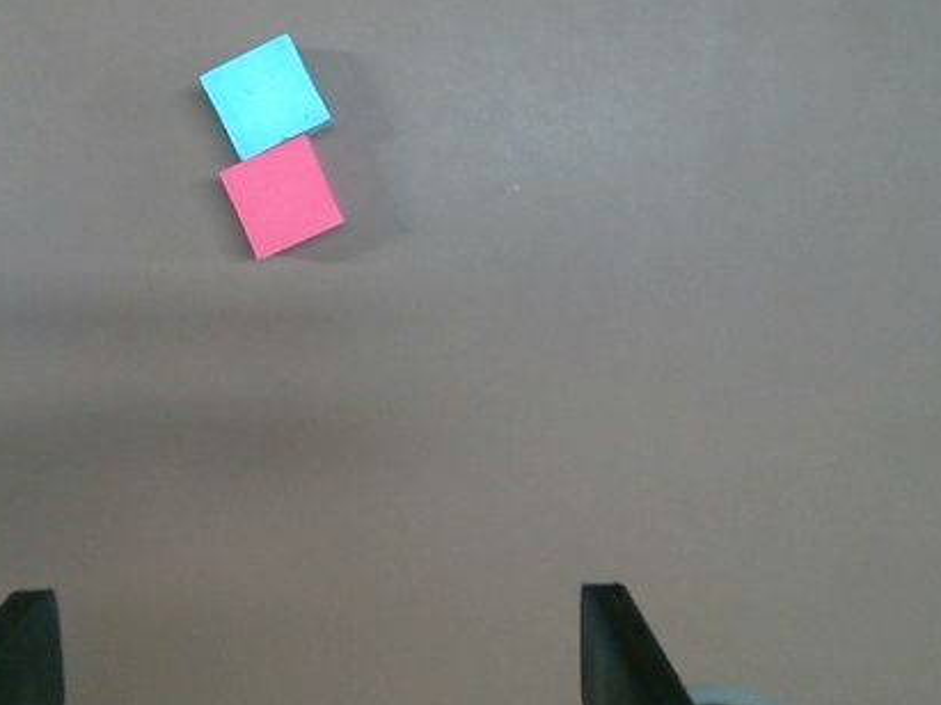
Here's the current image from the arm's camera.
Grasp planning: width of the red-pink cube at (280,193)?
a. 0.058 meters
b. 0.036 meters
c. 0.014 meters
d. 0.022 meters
a
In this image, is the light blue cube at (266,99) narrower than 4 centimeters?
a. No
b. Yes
a
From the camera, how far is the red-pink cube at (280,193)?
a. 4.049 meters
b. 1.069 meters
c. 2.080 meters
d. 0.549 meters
d
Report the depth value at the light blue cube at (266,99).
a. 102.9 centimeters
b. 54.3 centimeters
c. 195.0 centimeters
b
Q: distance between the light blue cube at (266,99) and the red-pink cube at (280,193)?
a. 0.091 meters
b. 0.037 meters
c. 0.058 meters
c
